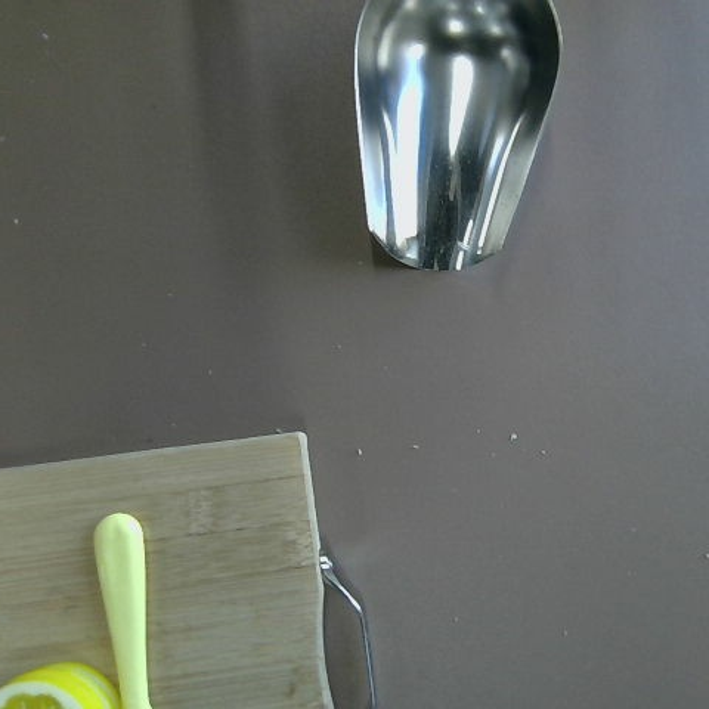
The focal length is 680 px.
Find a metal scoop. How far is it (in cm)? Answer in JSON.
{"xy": [457, 74], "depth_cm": 33.4}
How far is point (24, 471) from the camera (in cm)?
33.0
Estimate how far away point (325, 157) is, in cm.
35.5
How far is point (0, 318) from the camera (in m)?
0.346
